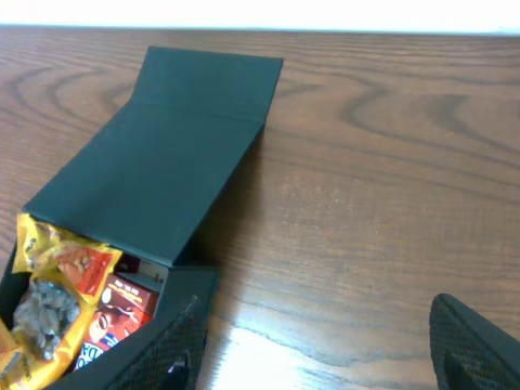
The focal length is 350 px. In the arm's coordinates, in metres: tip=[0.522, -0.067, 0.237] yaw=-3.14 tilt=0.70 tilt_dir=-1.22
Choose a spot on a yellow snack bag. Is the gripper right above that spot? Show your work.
Yellow snack bag: at (51, 248)
Going straight down, the gripper lands at: (386, 288)
Error right in the image ≈ -0.321 m
Error up in the image ≈ 0.034 m
Image right, in the arm's axes = (cos(yaw), sin(yaw)) = (cos(-3.14), sin(-3.14)) = (-1.000, -0.002)
Image up, in the arm's axes = (-sin(yaw), cos(yaw)) = (0.002, -1.000)
Move = error right × image right + error up × image up = -0.321 × (-1.000, -0.002) + 0.034 × (0.002, -1.000) = (0.321, -0.033) m
Target = tip + move = (0.522, -0.067) + (0.321, -0.033) = (0.843, -0.100) m
Length of the move = √(0.321² + (-0.033)²) = 0.323 m
Lined up (within 0.02 m)? 0.323 ≥ 0.02, so no
